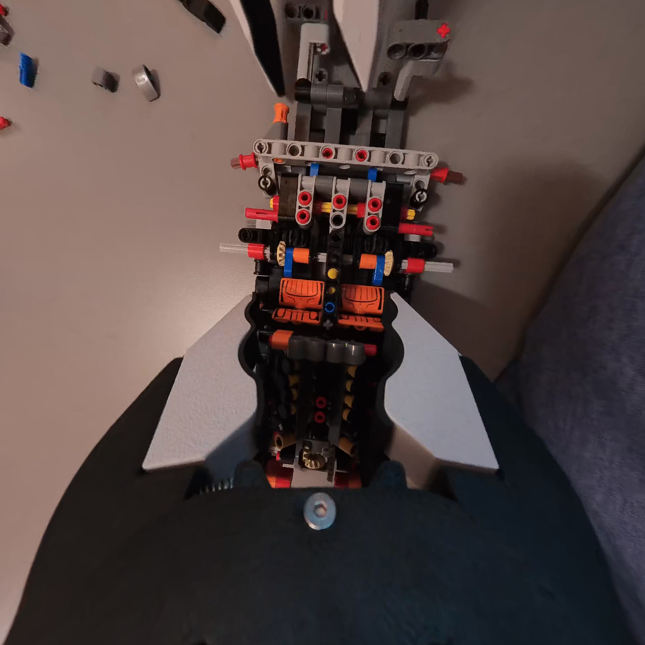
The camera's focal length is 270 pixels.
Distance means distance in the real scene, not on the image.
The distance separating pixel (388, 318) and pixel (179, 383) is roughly 8 centimeters.
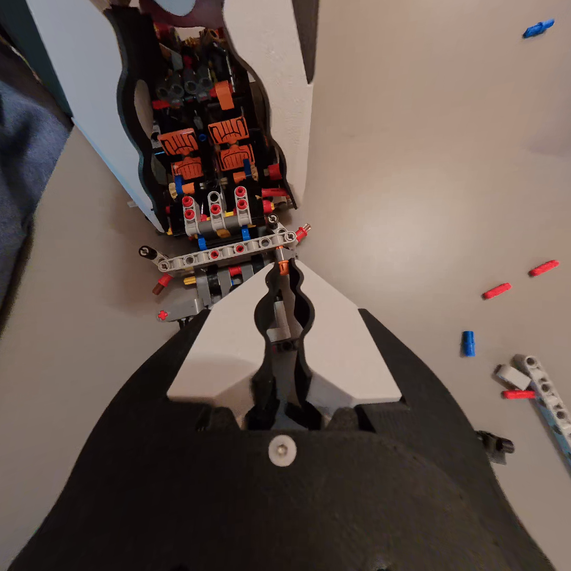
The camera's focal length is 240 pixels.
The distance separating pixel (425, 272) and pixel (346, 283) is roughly 5 centimeters.
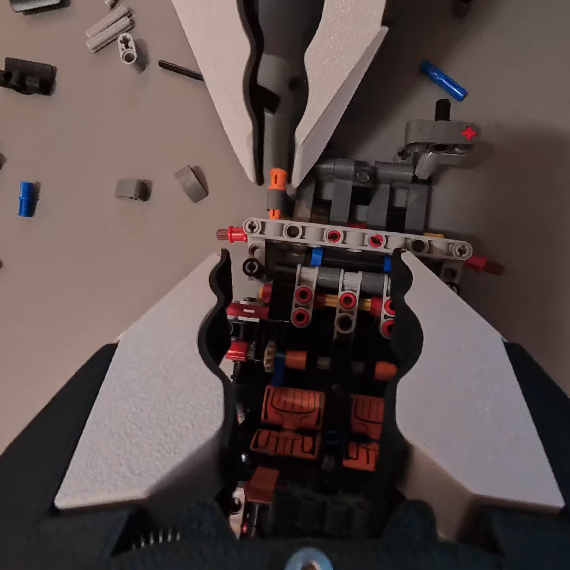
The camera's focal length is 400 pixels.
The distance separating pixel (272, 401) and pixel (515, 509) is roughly 9 centimeters.
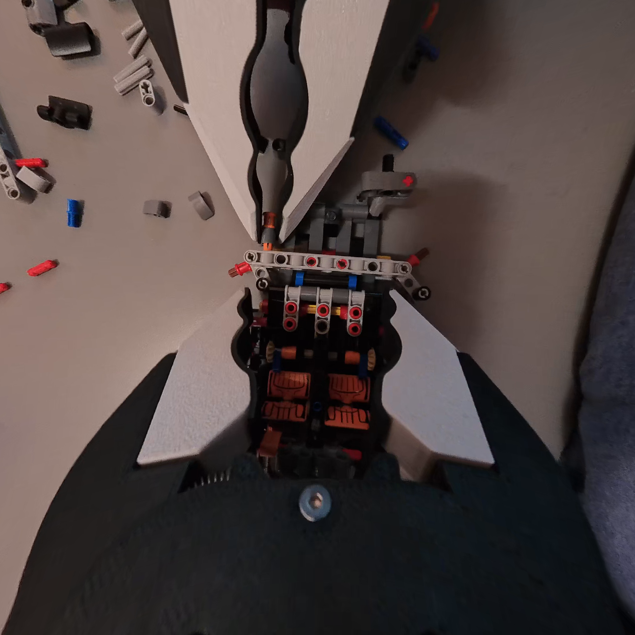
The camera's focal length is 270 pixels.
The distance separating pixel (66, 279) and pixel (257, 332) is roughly 13 centimeters.
